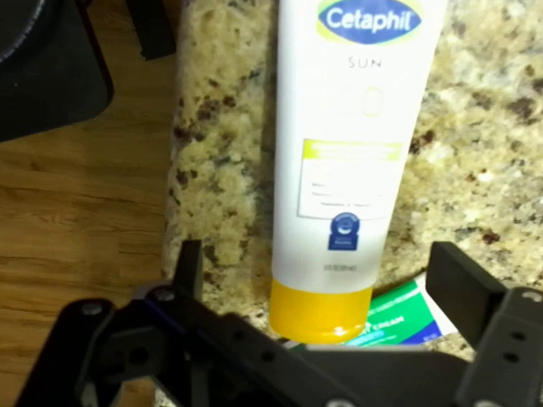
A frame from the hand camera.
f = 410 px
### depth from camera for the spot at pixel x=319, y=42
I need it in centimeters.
14.1 centimeters.

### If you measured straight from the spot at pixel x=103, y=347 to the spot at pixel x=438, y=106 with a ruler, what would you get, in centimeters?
15.1 centimeters.

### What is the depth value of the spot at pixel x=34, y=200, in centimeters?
112.6 centimeters.

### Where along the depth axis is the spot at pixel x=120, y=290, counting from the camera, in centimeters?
128.7 centimeters.

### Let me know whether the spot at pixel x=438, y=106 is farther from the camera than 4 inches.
Yes.

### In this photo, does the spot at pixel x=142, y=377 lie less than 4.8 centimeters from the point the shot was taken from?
No.

